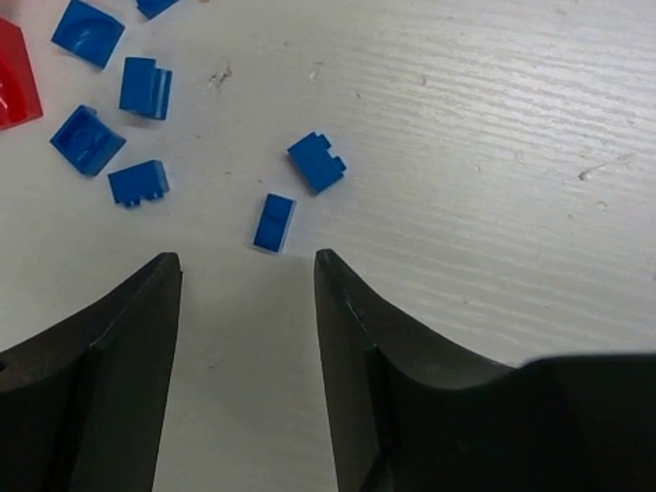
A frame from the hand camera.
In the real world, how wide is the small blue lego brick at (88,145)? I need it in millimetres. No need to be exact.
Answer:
17
